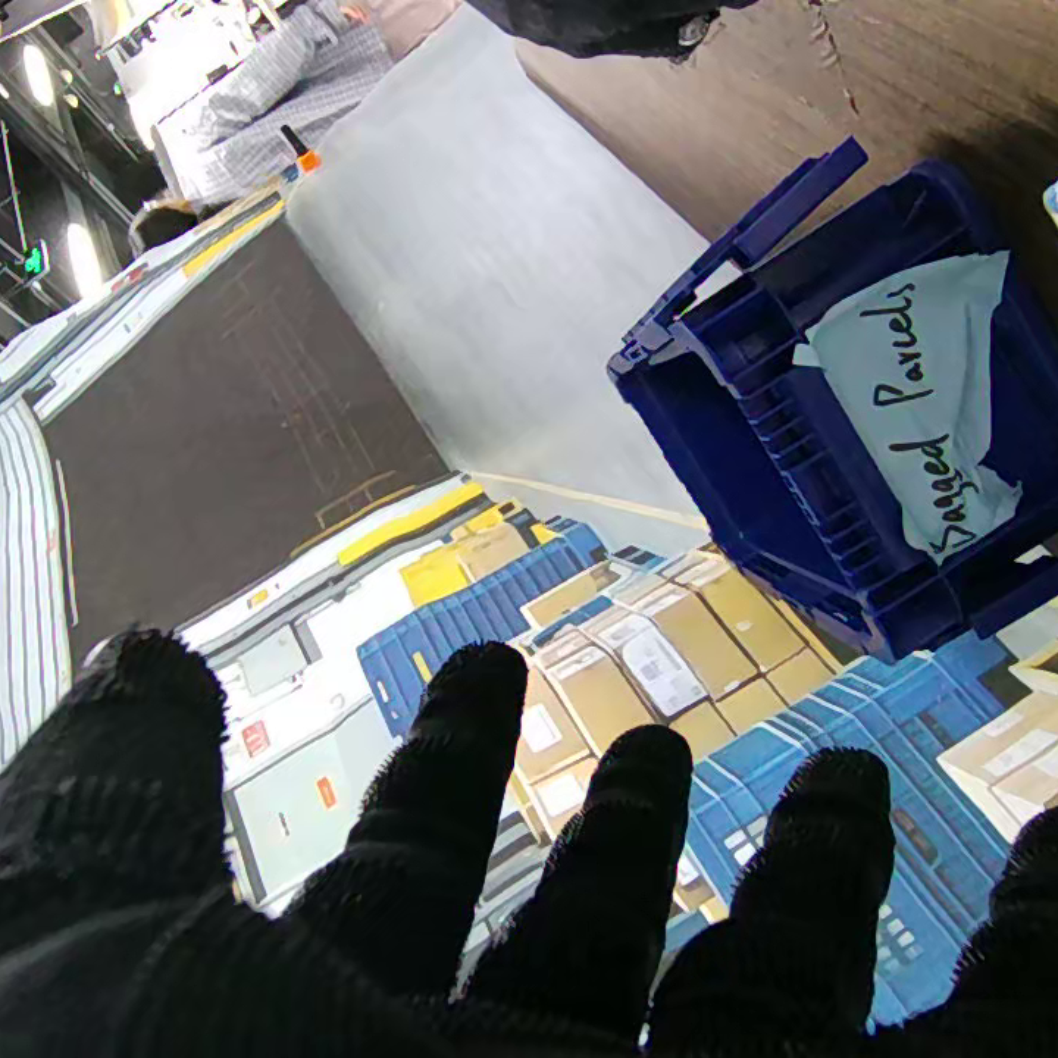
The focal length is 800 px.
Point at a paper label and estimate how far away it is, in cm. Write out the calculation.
Position in the image: (1038, 739)
Edge pixels: (988, 771), (1050, 732)
Apparent span = sqrt((1050 - 988)^2 + (771 - 732)^2) = 73 px
True span ≈ 4.9 cm
Depth = focal length * true span / apparent span = 800 * 4.9 / 73 = 53.7 cm
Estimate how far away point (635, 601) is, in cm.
62.9
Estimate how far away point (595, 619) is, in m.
0.63
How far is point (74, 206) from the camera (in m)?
4.66
